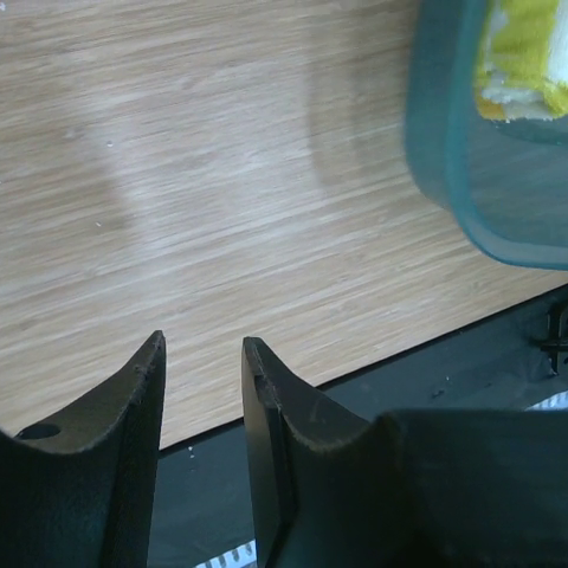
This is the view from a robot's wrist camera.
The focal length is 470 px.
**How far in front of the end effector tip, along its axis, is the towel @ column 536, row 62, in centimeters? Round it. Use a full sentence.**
The towel @ column 536, row 62 lies ahead of the gripper tips, along the gripper axis, by 13 cm.

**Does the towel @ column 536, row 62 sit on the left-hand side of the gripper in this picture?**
no

